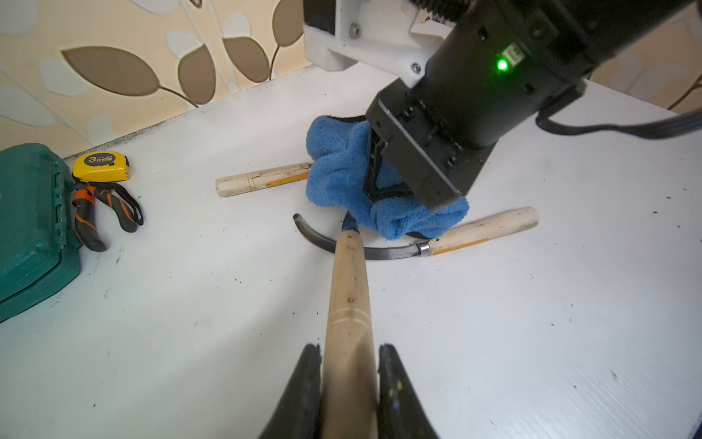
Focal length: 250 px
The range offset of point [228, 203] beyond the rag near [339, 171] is eleven centimetres.
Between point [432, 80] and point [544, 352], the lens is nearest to point [432, 80].
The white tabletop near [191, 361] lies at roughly twenty-three centimetres from the camera.
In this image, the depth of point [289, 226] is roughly thirty-one centimetres.
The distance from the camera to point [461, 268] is twenty-six centimetres.
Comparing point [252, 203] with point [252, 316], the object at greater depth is point [252, 203].
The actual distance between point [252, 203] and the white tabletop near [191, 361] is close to eighteen centimetres.
